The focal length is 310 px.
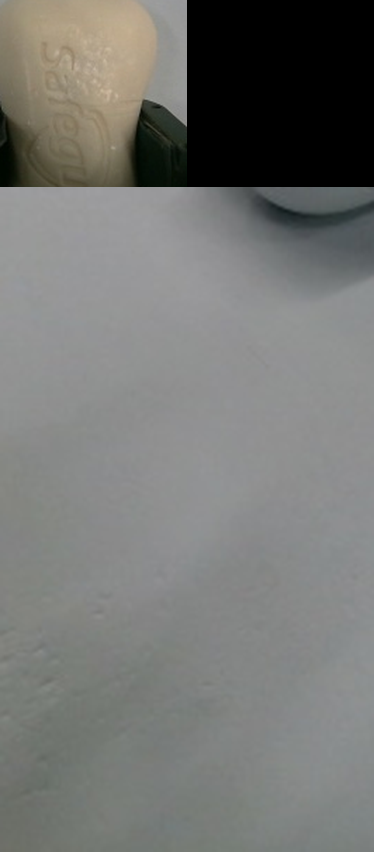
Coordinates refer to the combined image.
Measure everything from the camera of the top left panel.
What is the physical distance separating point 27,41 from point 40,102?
14 millimetres

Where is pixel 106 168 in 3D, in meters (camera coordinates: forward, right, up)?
(0.072, 0.003, -0.017)

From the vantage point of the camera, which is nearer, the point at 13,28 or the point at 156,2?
the point at 13,28

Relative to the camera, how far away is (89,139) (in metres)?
0.07

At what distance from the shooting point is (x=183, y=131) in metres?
0.08

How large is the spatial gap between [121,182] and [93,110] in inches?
0.76

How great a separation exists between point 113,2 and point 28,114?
0.03 metres

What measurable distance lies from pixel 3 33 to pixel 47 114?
0.075 feet

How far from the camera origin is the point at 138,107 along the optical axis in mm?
81

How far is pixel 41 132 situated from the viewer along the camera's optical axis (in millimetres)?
70

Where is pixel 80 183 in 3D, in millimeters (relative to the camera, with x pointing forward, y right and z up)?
(70, -3, -21)

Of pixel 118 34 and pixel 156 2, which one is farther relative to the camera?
pixel 156 2

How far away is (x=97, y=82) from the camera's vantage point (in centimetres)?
7.1

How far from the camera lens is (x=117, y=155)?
7.4 cm

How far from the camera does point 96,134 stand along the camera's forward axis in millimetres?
71

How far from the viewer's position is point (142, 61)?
79mm
